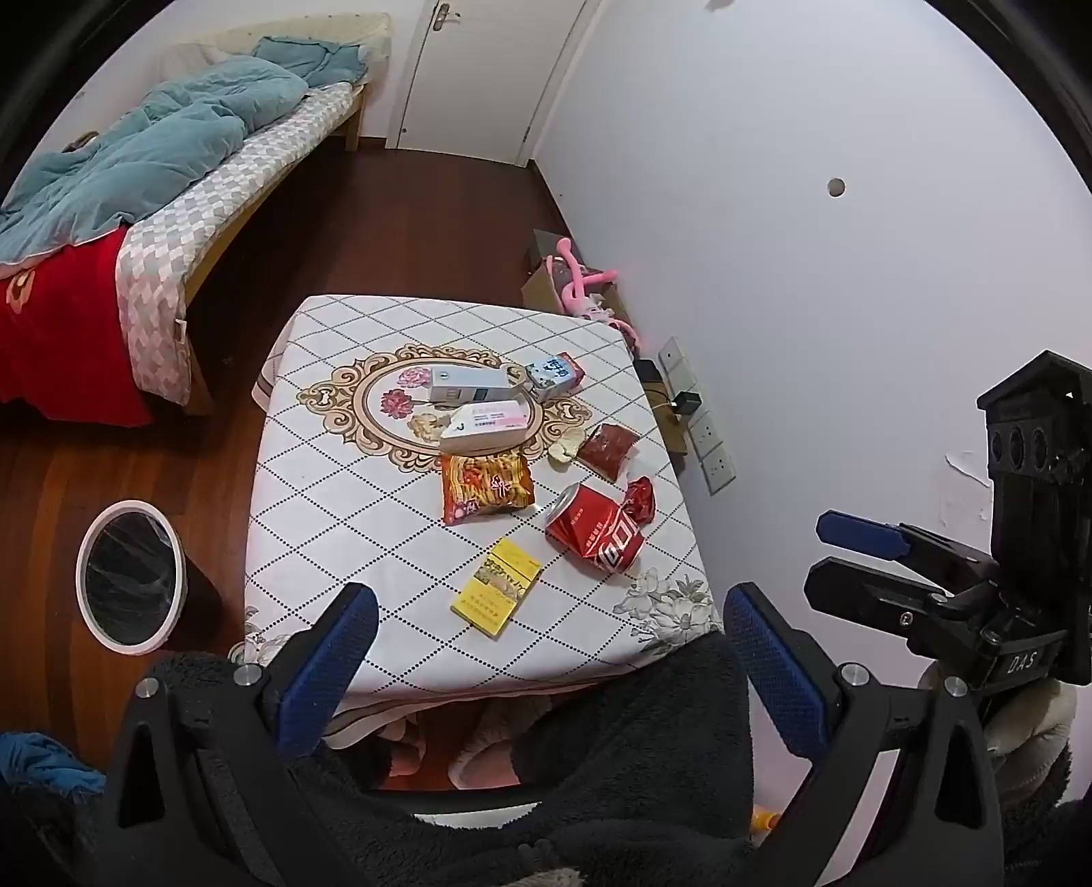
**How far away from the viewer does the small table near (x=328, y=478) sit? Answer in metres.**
0.422 metres

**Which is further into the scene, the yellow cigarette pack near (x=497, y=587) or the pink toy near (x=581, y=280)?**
The pink toy

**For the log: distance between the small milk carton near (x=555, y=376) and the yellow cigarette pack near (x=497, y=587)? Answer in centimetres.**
30.3 centimetres

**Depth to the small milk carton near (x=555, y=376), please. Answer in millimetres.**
576 millimetres

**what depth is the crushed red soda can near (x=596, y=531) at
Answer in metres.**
0.460 metres

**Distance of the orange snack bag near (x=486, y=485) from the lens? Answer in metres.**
0.472 metres

